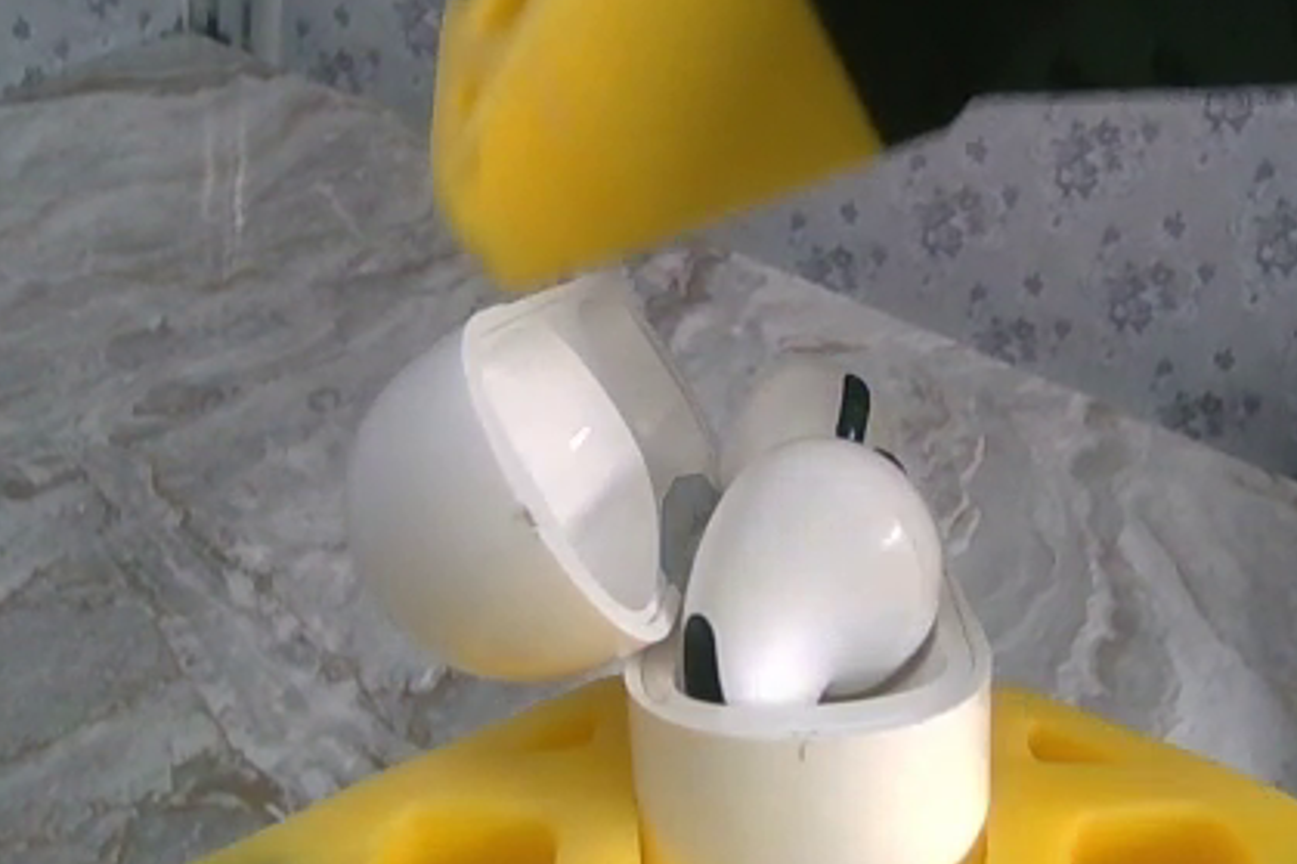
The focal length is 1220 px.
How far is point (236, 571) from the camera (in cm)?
41.4
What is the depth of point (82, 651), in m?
0.373
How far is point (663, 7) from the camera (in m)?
0.135
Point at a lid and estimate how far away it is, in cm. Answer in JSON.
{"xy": [521, 456], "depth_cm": 7.7}
